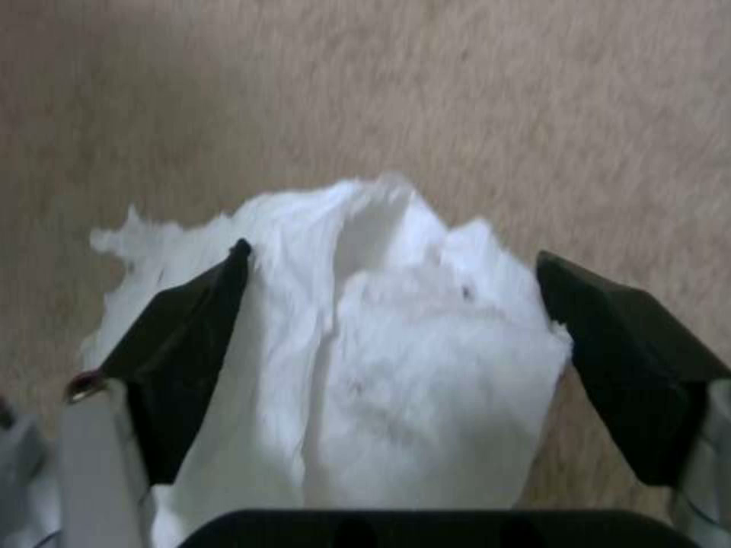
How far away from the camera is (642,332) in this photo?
0.084 metres

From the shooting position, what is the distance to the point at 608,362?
0.091 metres

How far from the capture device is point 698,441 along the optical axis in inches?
2.82

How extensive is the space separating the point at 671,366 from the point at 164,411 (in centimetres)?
10.8

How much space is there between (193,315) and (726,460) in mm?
114

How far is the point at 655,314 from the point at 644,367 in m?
0.013

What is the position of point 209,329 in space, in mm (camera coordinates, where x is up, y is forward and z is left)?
(-11, 100, 42)

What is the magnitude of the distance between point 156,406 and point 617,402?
106 mm

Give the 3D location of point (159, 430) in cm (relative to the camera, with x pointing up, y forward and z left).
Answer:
(-2.5, 7.8, 4.4)

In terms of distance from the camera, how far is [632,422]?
0.276 feet

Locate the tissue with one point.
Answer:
(397,358)

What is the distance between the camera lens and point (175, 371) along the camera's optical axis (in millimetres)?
84

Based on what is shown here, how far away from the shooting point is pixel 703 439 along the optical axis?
0.070 metres

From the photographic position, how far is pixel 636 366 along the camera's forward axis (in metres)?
0.082

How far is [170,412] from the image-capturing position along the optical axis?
8.2 centimetres
